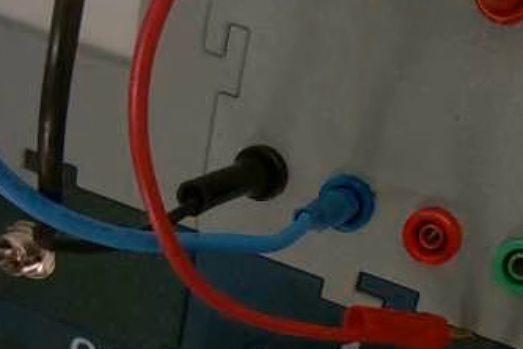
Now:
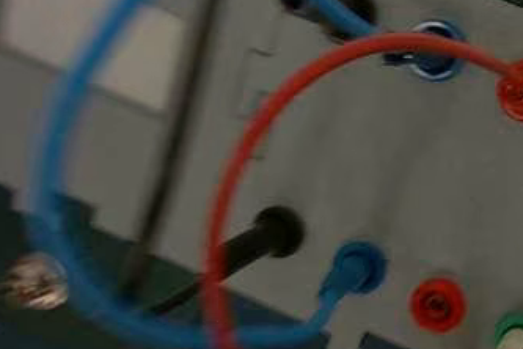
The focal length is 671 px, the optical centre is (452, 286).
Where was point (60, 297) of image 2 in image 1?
[50, 265]
